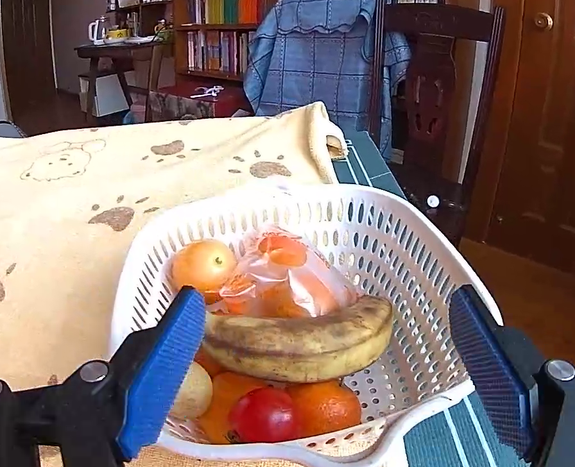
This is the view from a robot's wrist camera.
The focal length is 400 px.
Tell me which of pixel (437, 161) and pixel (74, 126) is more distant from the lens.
pixel (74, 126)
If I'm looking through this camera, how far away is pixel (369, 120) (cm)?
121.8 cm
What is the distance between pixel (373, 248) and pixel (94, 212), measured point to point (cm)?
26.1 cm
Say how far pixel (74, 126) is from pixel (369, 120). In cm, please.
281.6 cm
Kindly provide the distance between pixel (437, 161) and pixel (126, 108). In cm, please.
278.6 cm
